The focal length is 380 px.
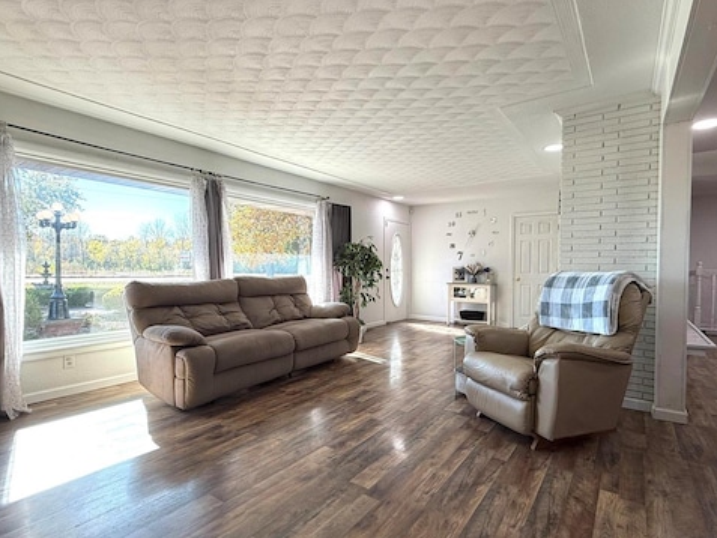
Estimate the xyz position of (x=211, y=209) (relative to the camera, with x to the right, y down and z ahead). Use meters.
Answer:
(-1.62, -0.65, 4.30)

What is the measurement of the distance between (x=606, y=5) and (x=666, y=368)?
239cm

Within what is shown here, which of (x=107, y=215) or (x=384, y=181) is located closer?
(x=107, y=215)

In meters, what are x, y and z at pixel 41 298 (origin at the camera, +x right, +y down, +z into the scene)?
(-2.74, 0.26, 3.38)

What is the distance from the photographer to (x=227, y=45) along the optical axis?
234 centimetres

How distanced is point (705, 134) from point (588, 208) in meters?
1.52

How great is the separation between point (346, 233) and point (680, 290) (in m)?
4.45

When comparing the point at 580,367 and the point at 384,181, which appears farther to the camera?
the point at 384,181

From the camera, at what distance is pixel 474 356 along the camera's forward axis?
2727 mm

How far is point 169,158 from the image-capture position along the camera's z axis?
4067 mm

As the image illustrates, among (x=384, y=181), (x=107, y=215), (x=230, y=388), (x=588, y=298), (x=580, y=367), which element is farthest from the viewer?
(x=384, y=181)

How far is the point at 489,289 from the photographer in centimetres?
675

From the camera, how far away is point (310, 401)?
3179 mm

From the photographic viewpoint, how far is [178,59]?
2.49 meters

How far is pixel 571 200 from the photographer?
319 cm

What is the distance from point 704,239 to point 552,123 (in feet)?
15.9

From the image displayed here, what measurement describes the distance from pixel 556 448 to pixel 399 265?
558 cm

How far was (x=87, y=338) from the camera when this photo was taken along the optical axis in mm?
3598

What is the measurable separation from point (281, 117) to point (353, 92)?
0.80m

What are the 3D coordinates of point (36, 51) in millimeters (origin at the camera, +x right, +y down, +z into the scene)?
(-1962, -1321, 2441)

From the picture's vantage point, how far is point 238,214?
495cm

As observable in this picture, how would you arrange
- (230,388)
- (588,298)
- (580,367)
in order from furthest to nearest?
(230,388) → (588,298) → (580,367)

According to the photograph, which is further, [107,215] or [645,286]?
[107,215]
